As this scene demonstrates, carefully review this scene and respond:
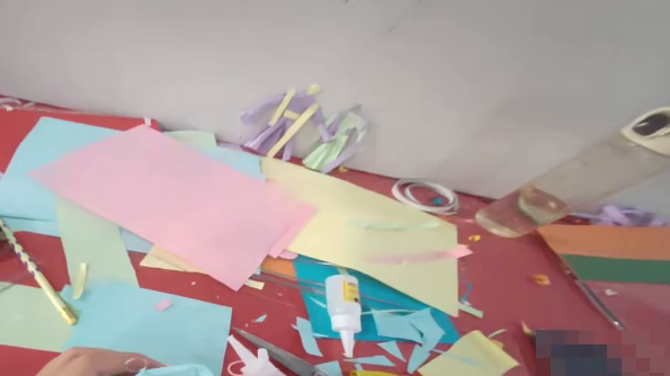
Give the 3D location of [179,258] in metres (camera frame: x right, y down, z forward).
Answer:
(-0.139, 0.085, 0.316)

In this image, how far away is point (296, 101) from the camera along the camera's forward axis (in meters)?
0.526

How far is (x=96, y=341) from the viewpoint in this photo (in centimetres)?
20.8

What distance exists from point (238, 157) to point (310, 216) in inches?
6.17

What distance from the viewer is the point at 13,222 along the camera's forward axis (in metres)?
0.256

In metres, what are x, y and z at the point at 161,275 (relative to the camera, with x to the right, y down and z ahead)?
(-0.149, 0.101, 0.291)

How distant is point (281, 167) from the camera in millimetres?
541

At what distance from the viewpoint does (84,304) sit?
0.225 metres

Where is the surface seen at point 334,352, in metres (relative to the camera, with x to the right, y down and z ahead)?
(0.008, 0.194, 0.315)

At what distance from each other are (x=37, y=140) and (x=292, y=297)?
37.3 cm

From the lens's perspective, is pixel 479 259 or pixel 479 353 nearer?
pixel 479 353

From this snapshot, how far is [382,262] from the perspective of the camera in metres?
0.456

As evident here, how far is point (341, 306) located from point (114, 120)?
42.0 centimetres

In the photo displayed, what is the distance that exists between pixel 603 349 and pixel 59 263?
562 mm

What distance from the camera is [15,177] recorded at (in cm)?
29.3

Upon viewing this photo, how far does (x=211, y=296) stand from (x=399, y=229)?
0.297m

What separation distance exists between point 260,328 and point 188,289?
80 millimetres

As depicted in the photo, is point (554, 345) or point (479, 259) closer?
point (554, 345)

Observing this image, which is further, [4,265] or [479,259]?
[479,259]

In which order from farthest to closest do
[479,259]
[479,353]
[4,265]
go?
[479,259], [479,353], [4,265]

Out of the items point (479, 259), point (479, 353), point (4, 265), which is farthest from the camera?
point (479, 259)

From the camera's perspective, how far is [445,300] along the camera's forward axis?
1.487 ft

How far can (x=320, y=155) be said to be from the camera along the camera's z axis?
1.868 ft
